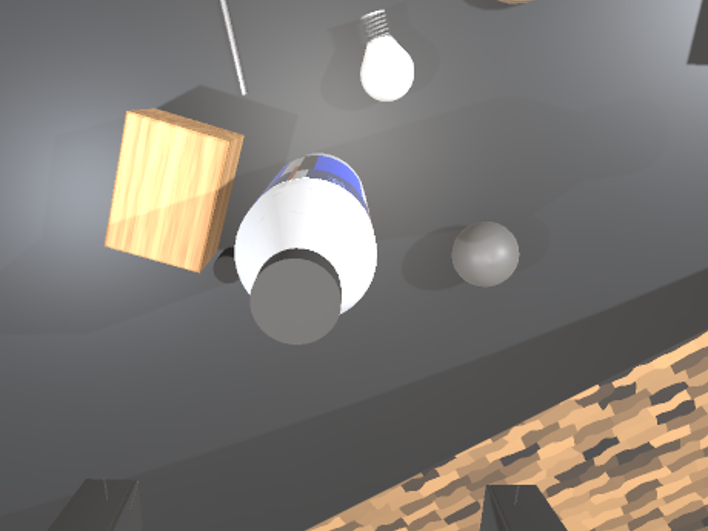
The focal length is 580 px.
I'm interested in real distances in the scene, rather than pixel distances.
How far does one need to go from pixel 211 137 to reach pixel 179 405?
0.203 meters

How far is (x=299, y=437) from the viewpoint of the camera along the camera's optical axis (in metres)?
0.415

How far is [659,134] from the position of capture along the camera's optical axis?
1.181ft

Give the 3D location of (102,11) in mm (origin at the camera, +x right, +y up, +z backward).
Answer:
(-145, 146, -333)

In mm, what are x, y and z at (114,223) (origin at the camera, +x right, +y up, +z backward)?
(-133, 23, -315)

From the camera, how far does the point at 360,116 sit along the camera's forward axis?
35.2 cm

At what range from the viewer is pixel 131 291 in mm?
380

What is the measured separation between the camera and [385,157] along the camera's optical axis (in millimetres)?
360

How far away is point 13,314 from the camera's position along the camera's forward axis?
0.383m

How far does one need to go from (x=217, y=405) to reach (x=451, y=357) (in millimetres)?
170

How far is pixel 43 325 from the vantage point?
385 millimetres

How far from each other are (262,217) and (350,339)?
186mm

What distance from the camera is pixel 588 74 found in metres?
0.349
